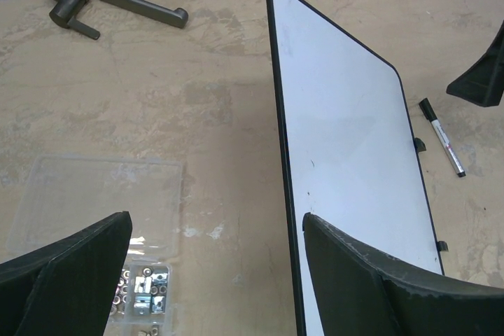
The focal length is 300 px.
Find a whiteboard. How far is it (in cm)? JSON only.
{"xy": [351, 167], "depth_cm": 31.7}
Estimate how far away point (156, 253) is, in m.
0.398
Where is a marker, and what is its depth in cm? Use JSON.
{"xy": [425, 105], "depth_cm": 49.8}
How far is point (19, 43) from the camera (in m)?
0.475
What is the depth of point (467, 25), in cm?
57.3
